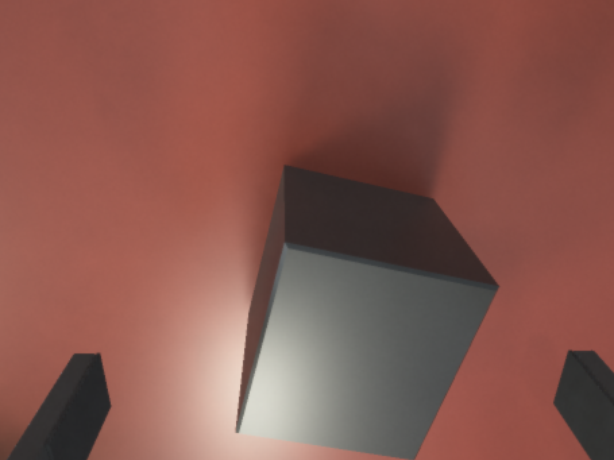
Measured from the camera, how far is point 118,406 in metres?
0.186

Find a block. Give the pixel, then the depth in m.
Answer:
[358,317], 0.108 m

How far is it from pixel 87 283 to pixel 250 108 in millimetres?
81

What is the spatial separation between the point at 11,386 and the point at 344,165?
5.80 inches

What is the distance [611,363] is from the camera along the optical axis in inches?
7.37

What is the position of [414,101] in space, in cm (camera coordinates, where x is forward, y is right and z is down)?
(14.3, 3.1, -3.7)

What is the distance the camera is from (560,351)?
184 millimetres

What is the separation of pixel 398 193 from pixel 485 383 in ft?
0.294

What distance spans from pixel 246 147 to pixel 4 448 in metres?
0.159

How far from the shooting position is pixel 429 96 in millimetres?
142

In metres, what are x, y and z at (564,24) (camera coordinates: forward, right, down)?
(0.136, 0.070, -0.055)

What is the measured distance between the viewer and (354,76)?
0.139 metres

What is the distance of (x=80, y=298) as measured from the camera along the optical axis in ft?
0.542

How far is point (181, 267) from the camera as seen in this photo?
0.162m

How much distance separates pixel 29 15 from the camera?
128mm
